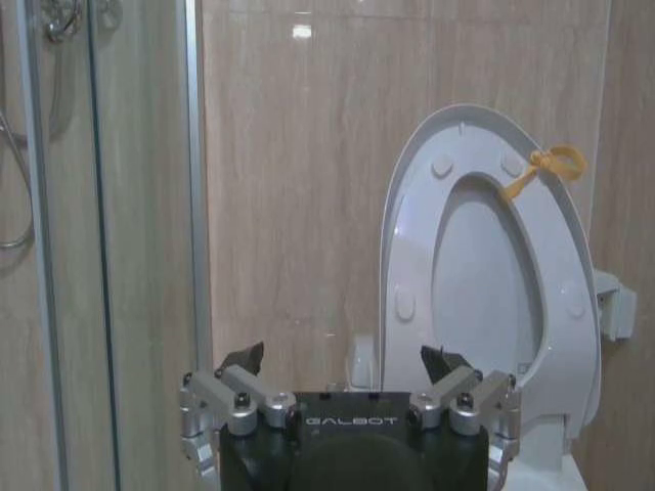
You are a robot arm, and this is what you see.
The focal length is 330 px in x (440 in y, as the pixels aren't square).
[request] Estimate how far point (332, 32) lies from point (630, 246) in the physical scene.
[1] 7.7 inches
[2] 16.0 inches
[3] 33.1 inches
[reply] [3] 33.1 inches
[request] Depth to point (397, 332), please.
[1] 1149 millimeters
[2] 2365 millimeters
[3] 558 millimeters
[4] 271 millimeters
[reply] [3] 558 millimeters
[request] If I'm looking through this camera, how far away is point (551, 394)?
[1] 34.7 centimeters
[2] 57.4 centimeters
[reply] [2] 57.4 centimeters
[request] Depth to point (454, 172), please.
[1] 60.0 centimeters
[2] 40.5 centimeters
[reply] [1] 60.0 centimeters
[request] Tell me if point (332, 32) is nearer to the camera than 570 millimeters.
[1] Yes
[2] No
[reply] [2] No
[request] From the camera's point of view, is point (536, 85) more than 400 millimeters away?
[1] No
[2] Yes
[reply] [2] Yes
